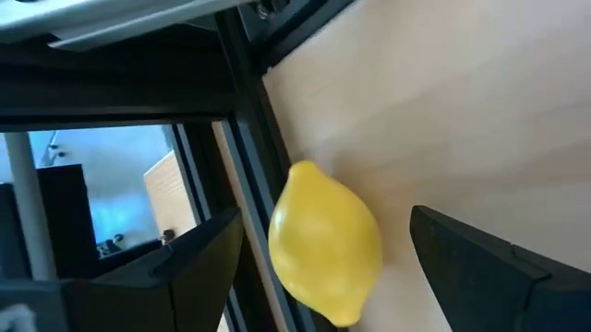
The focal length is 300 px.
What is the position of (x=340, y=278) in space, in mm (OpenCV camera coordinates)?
(15, 39, 106)

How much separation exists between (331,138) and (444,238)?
58 millimetres

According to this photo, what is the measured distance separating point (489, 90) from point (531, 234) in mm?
41

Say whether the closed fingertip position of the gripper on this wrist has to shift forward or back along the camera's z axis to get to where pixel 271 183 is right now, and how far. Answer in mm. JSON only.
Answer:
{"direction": "forward", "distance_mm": 28}

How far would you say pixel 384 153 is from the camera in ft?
0.35

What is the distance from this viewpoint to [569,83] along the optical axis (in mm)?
71

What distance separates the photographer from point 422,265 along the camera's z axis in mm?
97

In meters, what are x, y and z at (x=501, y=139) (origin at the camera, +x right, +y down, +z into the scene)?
(0.057, -0.008, 0.082)

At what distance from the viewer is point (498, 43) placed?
78 millimetres

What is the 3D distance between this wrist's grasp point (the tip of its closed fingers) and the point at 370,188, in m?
0.02

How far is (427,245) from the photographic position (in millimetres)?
93

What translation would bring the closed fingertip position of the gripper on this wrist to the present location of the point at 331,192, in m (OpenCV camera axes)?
(0.002, -0.009, 0.002)

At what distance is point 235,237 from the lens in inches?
3.74

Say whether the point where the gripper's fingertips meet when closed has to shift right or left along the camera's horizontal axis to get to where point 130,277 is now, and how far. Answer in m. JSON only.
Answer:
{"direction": "left", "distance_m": 0.043}

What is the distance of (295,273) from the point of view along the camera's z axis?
10.9 centimetres

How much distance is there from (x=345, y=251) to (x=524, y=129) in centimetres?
6.5

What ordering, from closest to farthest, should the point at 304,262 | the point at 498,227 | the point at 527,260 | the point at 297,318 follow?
the point at 527,260
the point at 498,227
the point at 304,262
the point at 297,318

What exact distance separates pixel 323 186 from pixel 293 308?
0.08 metres

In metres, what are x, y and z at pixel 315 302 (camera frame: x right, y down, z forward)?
(0.007, 0.050, 0.109)

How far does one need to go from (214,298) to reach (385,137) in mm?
75

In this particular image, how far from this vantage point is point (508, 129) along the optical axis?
8.0cm

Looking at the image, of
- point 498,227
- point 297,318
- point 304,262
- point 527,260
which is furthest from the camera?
point 297,318

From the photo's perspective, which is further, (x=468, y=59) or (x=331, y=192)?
(x=331, y=192)

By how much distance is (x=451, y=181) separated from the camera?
93 millimetres

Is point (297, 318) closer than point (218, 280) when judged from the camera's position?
No

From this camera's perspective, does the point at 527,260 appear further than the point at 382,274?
No

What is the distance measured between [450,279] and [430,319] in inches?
1.41
